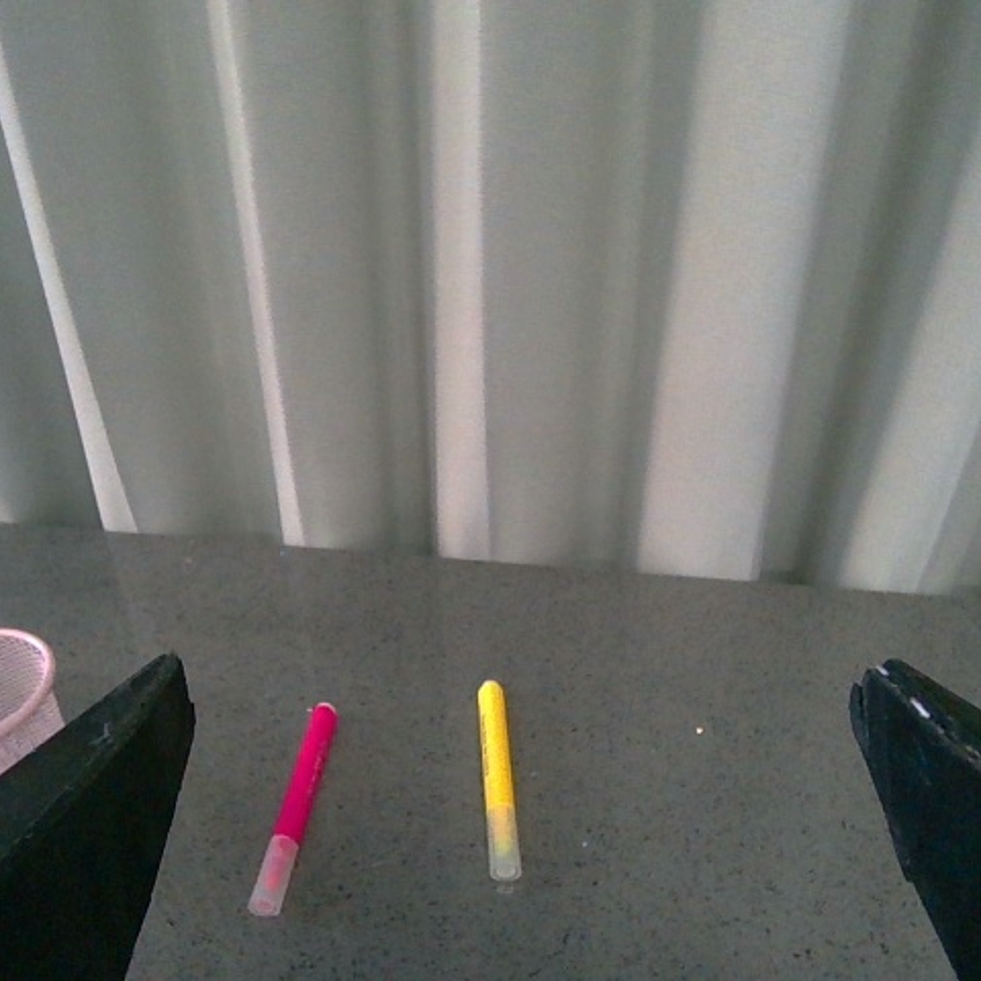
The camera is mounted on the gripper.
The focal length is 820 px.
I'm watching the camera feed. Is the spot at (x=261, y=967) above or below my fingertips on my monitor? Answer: Below
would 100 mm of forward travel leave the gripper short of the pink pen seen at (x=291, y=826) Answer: Yes
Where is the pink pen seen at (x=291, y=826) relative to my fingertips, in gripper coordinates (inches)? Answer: 3.5 in to the left, 11.4 in down and 8.1 in forward
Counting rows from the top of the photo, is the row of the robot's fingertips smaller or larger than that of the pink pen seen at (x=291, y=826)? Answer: Smaller
